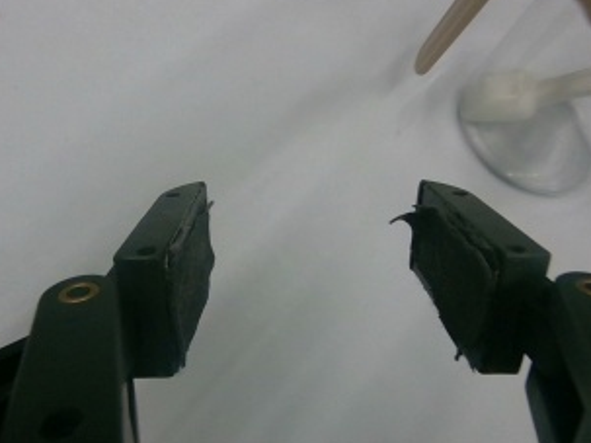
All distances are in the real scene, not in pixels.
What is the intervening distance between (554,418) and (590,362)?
1.3 cm

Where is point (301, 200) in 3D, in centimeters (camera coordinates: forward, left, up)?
(19.1, -0.2, 1.0)

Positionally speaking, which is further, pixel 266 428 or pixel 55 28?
pixel 55 28

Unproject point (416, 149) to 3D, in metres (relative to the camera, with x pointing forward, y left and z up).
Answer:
(0.215, -0.061, 0.036)

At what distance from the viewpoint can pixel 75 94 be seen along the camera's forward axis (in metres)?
0.189

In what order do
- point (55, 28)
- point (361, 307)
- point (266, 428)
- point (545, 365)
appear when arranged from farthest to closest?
point (55, 28) > point (361, 307) > point (266, 428) > point (545, 365)

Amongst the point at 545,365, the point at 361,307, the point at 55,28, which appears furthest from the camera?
the point at 55,28

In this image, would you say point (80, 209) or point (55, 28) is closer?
point (80, 209)

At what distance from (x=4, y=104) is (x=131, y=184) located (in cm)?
6.9

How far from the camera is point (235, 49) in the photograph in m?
0.218

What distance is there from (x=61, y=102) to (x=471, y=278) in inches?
7.32

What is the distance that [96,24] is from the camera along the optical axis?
0.207 m

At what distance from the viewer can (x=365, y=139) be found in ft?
0.693

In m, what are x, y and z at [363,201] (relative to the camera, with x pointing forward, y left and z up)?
(0.197, -0.031, 0.009)

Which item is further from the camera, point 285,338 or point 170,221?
point 285,338

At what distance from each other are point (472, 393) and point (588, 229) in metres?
0.110

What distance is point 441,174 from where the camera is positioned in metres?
0.212

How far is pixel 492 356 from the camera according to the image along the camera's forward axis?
3.16 inches

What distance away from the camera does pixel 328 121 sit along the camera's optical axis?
0.693 ft

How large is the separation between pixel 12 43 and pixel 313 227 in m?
0.166

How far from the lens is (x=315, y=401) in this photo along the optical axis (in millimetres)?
158

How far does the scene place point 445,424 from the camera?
0.164 m

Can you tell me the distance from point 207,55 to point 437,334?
0.563 ft
